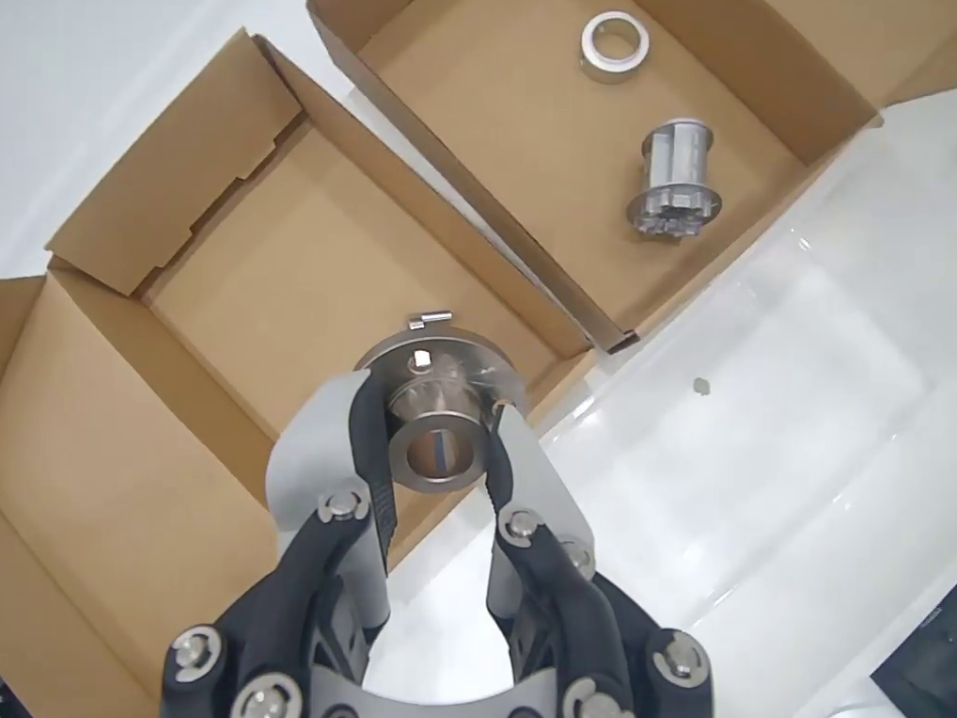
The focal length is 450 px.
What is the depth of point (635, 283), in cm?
32.3
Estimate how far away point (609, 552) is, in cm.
32.6
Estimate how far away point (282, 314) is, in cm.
35.2
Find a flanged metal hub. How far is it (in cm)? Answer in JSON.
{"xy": [465, 357], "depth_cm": 13.7}
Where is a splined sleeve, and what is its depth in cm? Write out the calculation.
Position in the image: (676, 184)
Edge pixels: (674, 119), (674, 238)
Span in the image = 238 - 119 = 119 px
Actual span: about 7.5 cm
Depth = focal length * actual span / span in the image = 450 * 7.5 / 119 = 28.4 cm
